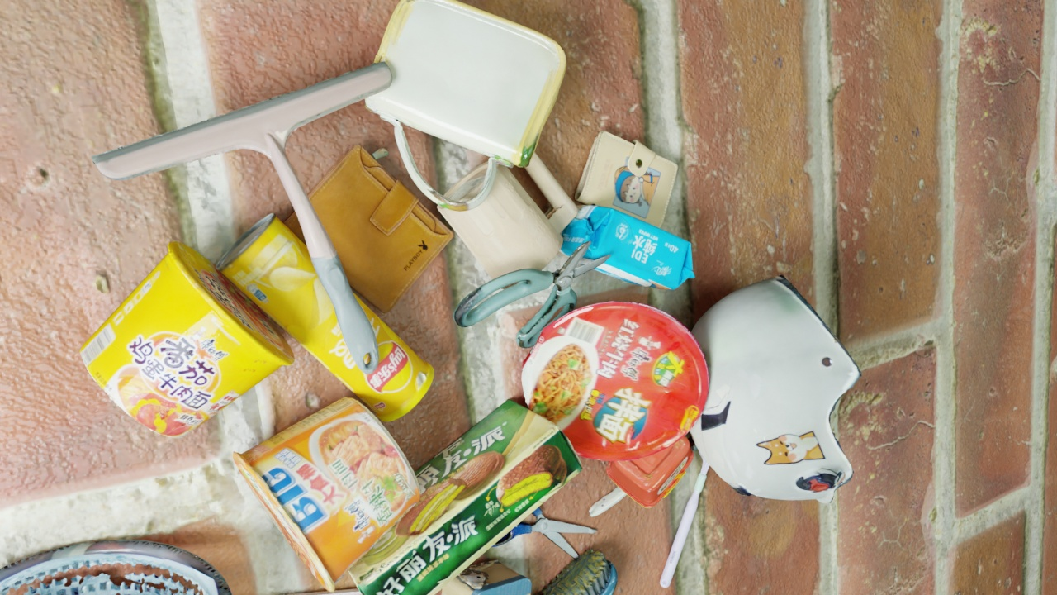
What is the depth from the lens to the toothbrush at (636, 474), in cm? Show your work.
Opposite edges: (589, 514), (687, 437)
True span across the view ≈ 15.3 cm
Span in the image = sqrt((687 - 589)^2 + (514 - 437)^2) = 125 px
Focal length ≈ 760 px
Depth = focal length * true span / span in the image = 760 * 15.3 / 125 = 93.0 cm
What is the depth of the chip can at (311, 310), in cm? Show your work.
Opposite edges: (241, 236), (415, 405)
True span across the view ≈ 22.3 cm
Span in the image = sqrt((415 - 241)^2 + (405 - 236)^2) = 243 px
Depth = focal length * true span / span in the image = 760 * 22.3 / 243 = 69.7 cm
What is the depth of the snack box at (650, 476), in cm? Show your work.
Opposite edges: (609, 477), (692, 448)
True span across the view ≈ 10.2 cm
Span in the image = sqrt((692 - 609)^2 + (477 - 448)^2) = 88 px
Depth = focal length * true span / span in the image = 760 * 10.2 / 88 = 88.1 cm
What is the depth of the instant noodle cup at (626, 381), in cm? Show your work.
Opposite edges: (521, 380), (709, 380)
True span across the view ≈ 20.2 cm
Span in the image = 709 - 521 = 188 px
Depth = focal length * true span / span in the image = 760 * 20.2 / 188 = 81.7 cm
